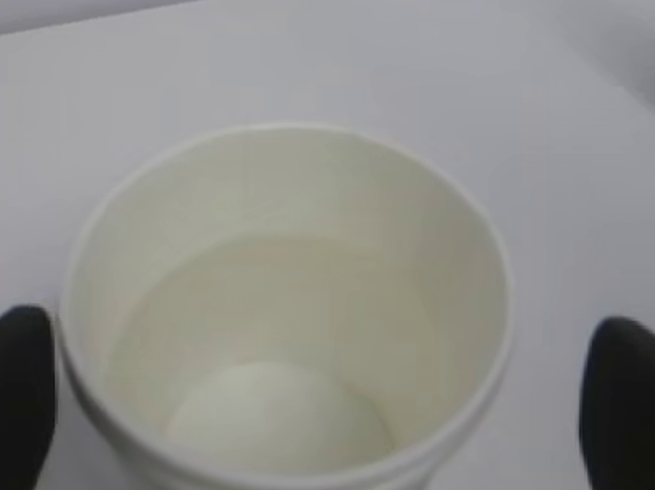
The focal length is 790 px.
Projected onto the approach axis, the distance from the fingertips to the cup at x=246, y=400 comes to 5.8 centimetres.
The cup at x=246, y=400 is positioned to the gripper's left.
